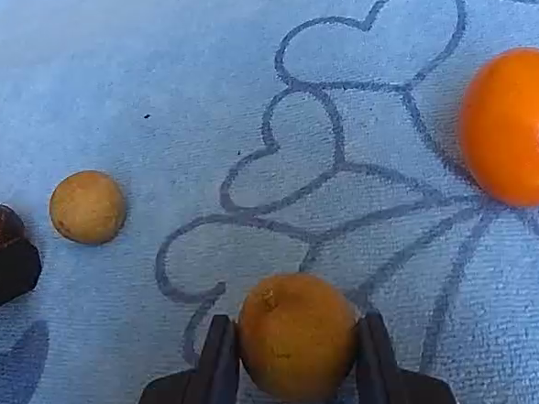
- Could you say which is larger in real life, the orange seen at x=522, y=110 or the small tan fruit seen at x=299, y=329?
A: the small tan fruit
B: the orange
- B
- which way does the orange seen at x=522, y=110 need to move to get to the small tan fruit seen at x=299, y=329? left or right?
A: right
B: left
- B
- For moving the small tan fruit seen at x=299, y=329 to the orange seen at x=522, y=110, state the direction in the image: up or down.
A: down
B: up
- B
